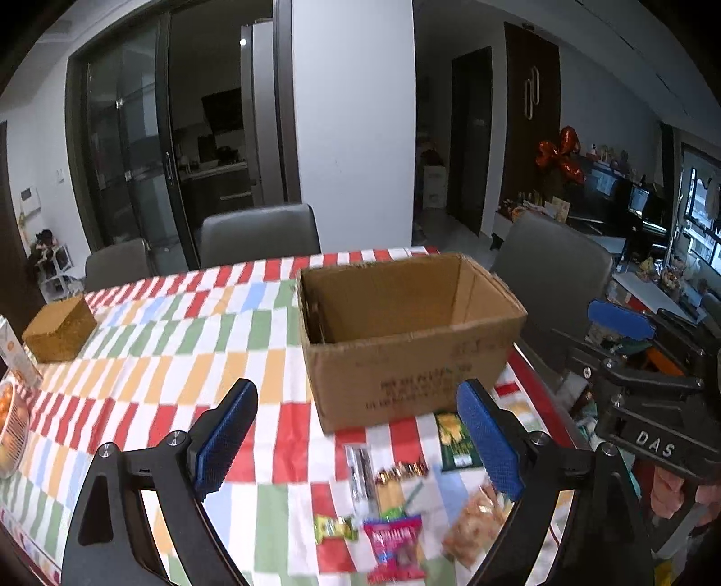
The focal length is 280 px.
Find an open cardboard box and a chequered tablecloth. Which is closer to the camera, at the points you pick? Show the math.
Open cardboard box: pixel (406, 343), depth ≈ 23.4 cm
Chequered tablecloth: pixel (180, 361), depth ≈ 40.5 cm
Compare the depths: 23.4 < 40.5
Closer to the camera: open cardboard box
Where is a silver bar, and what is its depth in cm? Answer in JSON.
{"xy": [361, 473], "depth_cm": 25.7}
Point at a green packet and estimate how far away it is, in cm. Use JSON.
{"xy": [455, 444], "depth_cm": 27.9}
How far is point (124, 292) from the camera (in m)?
0.609
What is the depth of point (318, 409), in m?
0.275
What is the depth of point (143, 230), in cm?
134.9
